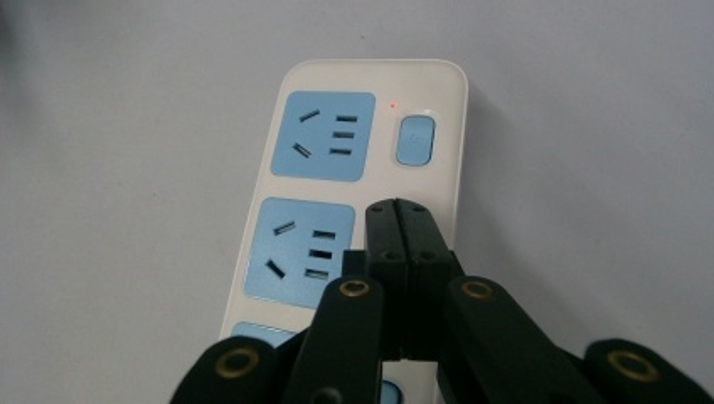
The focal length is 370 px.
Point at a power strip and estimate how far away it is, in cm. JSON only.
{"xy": [366, 145], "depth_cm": 12.5}
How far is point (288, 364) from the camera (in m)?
0.060
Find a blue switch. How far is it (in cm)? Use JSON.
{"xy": [415, 143], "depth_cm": 12.1}
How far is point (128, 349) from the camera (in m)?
0.157
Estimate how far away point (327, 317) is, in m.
0.062
